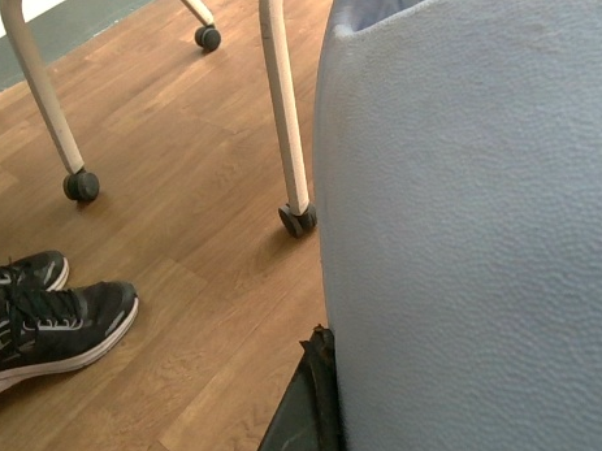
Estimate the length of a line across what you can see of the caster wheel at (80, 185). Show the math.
Actual size ≈ 5.6 cm
Endpoints: (64, 185), (99, 185)
Apparent size = 99 - 64 = 35 px
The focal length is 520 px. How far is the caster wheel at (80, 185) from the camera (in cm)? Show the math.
Distance = focal length * actual size / apparent size = 520 * 5.6 / 35 = 83.2 cm
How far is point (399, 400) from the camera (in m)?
0.069
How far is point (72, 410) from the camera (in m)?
0.644
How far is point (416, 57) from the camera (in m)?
0.068
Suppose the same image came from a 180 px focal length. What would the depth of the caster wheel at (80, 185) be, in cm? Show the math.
Distance = focal length * actual size / apparent size = 180 * 5.6 / 35 = 28.8 cm
